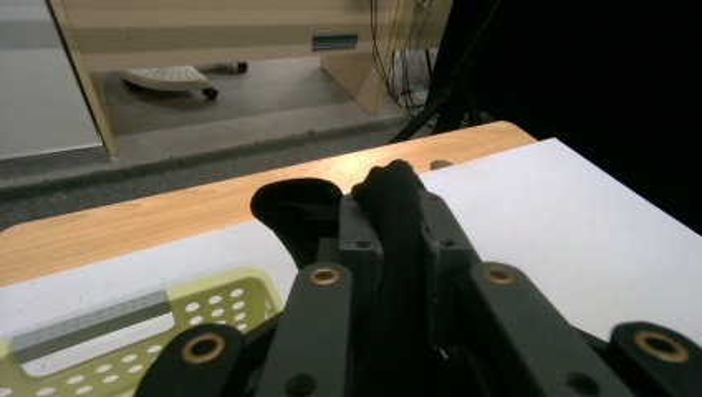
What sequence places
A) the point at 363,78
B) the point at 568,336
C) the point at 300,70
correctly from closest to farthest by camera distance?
the point at 568,336 < the point at 363,78 < the point at 300,70

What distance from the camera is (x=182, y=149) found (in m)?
1.389

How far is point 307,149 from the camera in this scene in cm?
150.7

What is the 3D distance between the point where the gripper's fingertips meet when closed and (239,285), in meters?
0.173

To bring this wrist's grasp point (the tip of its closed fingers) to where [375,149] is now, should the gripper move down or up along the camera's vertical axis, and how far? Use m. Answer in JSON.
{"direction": "up", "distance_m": 0.085}

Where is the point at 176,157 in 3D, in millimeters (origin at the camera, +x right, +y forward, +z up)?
(-659, 1348, 154)

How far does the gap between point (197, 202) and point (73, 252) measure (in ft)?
0.421

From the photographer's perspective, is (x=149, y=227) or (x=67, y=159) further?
(x=67, y=159)

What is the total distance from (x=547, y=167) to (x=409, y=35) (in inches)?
48.26

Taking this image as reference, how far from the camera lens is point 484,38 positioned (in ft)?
4.374

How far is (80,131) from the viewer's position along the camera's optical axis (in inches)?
46.28

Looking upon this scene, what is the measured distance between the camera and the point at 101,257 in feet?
1.170

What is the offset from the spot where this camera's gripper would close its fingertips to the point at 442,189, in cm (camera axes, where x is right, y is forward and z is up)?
(11.5, 37.7, 2.0)

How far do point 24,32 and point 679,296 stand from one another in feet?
4.797

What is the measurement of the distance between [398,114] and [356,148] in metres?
0.393

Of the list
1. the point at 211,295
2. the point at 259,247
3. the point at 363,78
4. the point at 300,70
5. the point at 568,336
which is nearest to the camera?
the point at 568,336

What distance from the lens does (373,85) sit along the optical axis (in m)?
1.722

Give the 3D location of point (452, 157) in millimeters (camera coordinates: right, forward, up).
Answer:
(165, 586, 67)

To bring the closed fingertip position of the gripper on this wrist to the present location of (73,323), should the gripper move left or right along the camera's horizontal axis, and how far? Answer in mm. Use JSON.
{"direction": "left", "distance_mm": 173}

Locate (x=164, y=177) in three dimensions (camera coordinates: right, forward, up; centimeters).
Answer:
(-66.0, 126.6, 7.4)

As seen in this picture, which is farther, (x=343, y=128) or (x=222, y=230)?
(x=343, y=128)

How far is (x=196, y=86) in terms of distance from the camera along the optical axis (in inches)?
63.26

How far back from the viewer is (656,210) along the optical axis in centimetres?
53.2

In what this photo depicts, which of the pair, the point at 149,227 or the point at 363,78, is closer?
the point at 149,227

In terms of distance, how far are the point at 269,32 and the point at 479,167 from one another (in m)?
1.066

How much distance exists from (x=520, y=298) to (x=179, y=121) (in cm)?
166.8

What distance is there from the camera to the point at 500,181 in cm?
52.7
